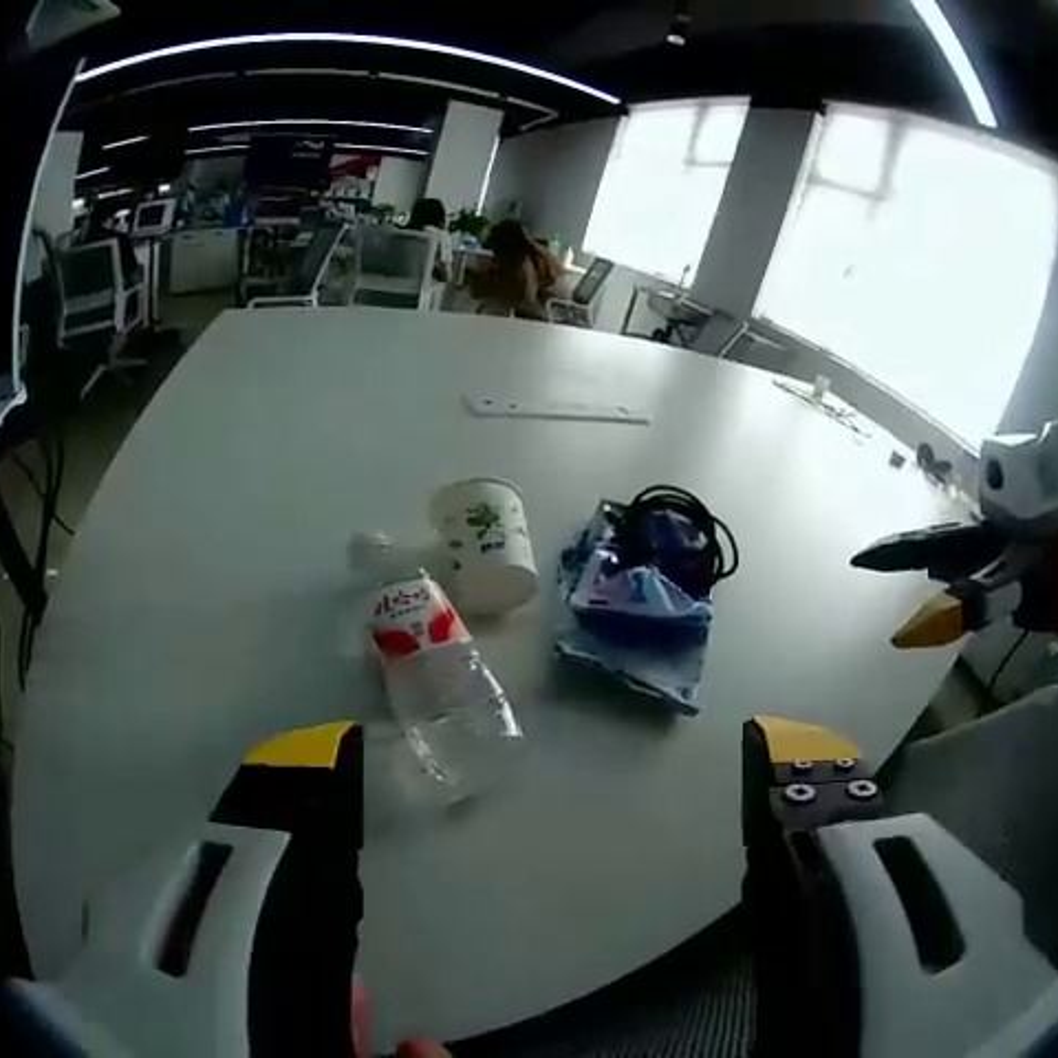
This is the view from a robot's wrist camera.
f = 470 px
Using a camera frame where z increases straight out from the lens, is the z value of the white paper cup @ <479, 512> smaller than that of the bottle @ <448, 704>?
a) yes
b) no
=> b)
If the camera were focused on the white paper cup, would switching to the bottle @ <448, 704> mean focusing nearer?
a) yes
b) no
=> a)
